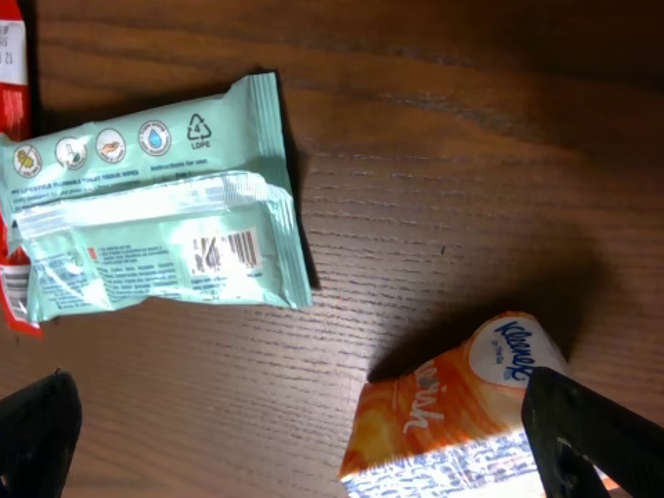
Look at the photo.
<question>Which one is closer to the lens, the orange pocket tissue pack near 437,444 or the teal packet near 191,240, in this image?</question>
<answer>The orange pocket tissue pack</answer>
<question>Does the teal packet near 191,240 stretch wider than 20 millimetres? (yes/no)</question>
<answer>Yes</answer>
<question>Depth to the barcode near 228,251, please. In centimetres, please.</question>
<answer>16.7 centimetres</answer>
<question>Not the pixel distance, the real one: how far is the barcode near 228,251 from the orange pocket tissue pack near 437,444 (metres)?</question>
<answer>0.094 metres</answer>
